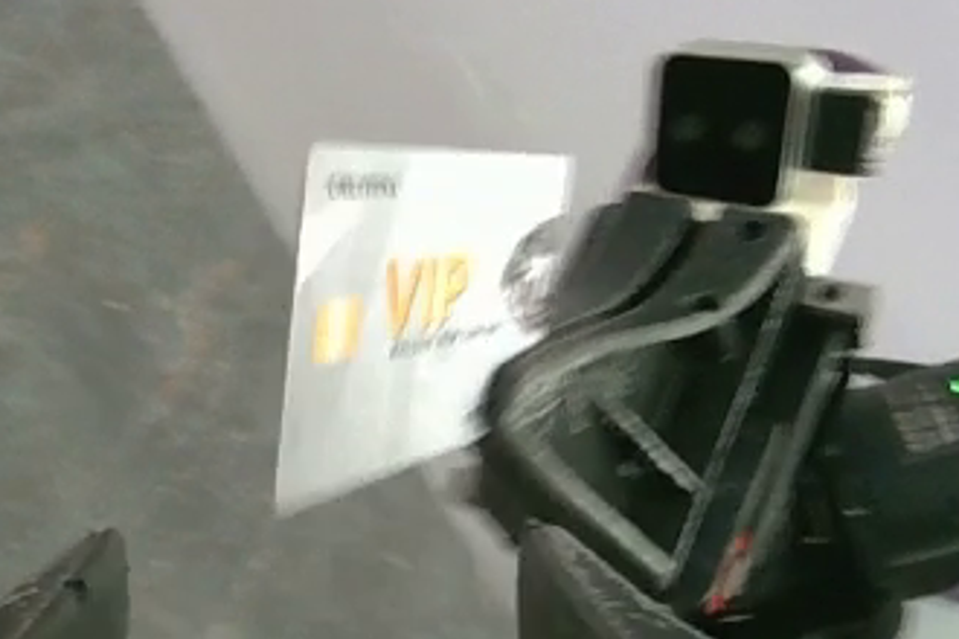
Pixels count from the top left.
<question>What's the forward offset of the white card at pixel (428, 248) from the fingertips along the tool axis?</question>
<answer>6.6 centimeters</answer>
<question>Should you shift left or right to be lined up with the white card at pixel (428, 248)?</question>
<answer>right</answer>
